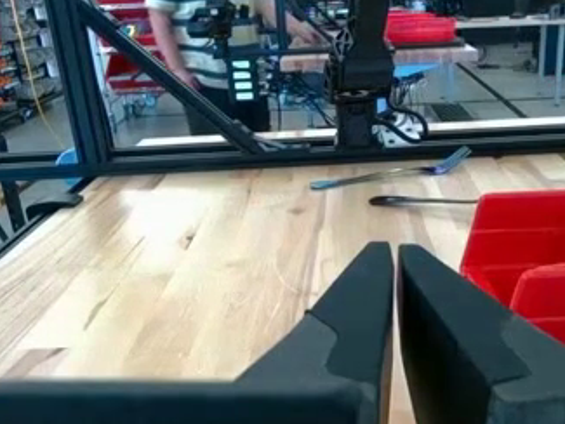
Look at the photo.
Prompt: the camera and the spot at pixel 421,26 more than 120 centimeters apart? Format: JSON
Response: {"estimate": true}

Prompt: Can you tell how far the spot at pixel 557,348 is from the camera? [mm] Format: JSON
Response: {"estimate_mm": 65}

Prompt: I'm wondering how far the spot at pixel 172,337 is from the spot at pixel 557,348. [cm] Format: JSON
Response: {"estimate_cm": 39.0}

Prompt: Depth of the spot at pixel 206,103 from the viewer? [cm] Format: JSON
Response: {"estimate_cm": 75.1}

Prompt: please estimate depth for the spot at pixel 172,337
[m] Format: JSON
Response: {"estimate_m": 0.431}

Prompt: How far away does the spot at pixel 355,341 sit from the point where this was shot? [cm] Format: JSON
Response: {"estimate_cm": 6.8}

